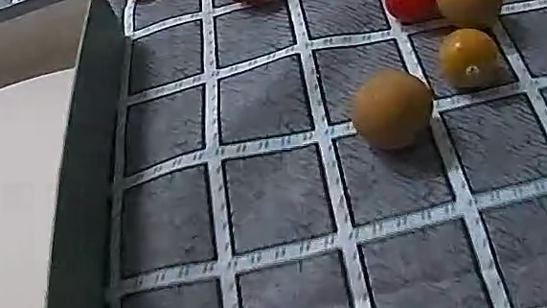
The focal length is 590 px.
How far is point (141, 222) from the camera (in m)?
0.196
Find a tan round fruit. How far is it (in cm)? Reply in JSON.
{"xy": [395, 104], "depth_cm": 18.5}
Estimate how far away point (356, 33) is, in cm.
23.2
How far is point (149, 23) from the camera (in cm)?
25.8
